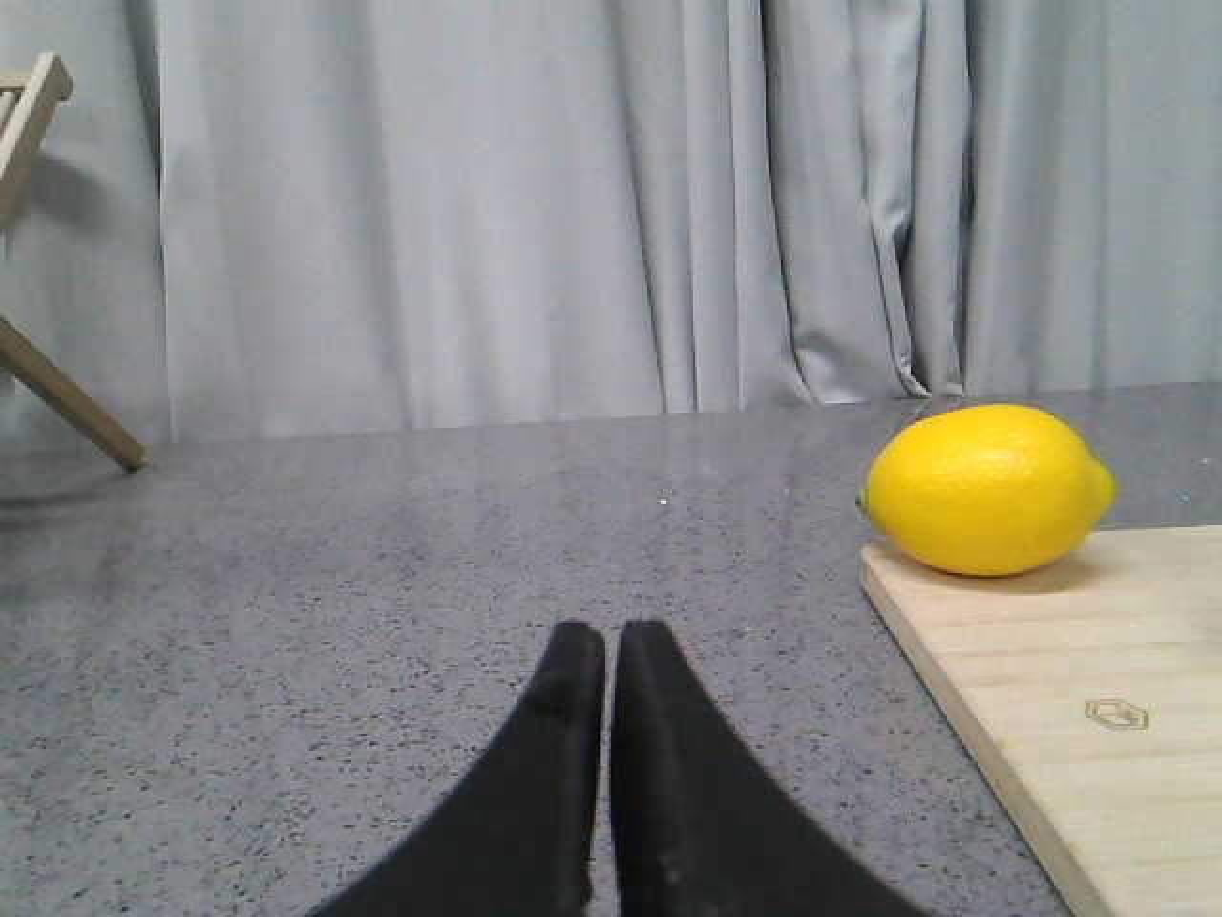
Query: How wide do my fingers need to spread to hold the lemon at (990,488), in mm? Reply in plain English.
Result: It measures about 73 millimetres.
